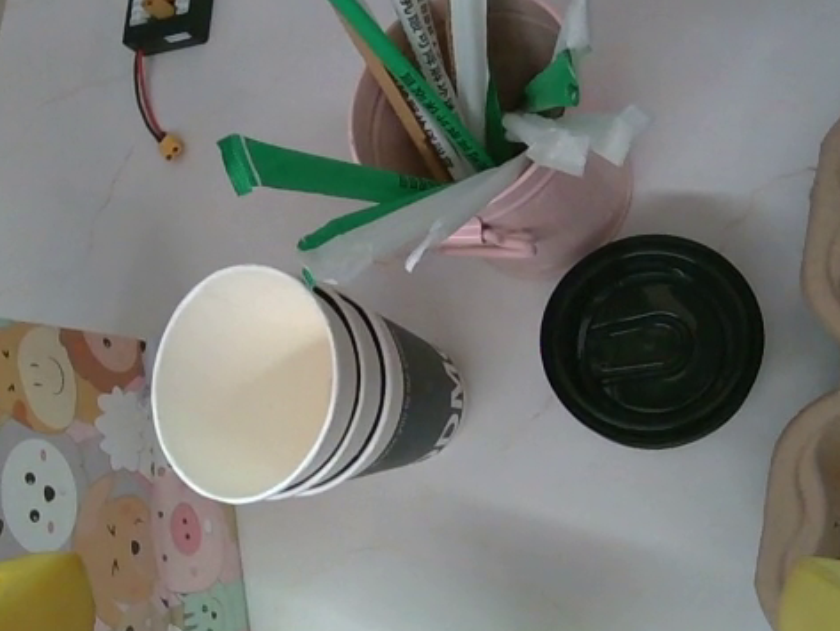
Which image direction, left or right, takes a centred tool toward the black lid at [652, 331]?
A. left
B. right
B
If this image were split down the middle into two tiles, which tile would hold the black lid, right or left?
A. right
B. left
A
